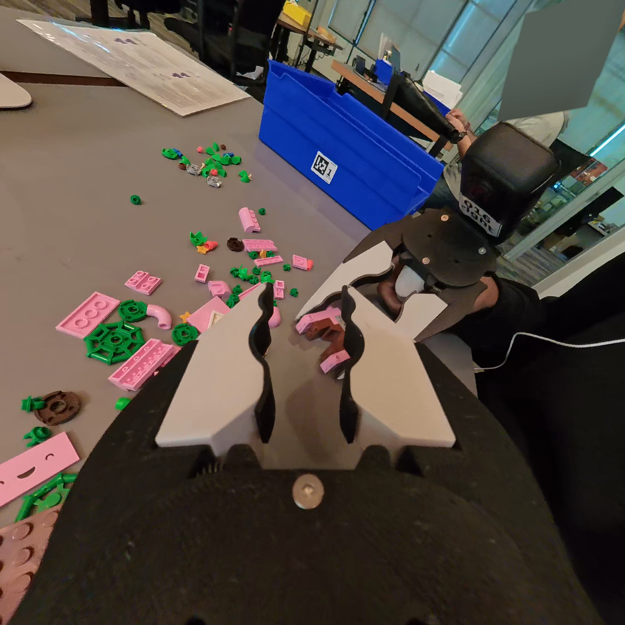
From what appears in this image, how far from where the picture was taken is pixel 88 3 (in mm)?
2399

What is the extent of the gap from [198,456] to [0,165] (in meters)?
0.293

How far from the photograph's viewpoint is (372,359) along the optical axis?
86 mm

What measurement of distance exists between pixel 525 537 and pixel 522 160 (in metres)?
0.161

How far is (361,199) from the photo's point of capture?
16.03 inches

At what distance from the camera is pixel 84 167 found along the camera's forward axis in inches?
9.31

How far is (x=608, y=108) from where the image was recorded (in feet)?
12.707

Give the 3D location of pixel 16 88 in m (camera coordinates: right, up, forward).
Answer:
(-0.287, 0.218, 0.255)

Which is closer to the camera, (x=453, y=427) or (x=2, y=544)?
(x=453, y=427)

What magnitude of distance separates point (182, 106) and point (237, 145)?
3.78 inches

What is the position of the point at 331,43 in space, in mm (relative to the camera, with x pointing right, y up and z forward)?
(255, 3546, 3456)

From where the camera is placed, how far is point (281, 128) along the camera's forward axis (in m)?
0.418

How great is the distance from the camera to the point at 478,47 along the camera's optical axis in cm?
480.4

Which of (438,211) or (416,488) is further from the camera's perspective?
(438,211)

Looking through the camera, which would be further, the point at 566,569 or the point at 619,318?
the point at 619,318

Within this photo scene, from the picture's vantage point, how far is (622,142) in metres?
3.638

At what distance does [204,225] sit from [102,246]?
9.0 centimetres
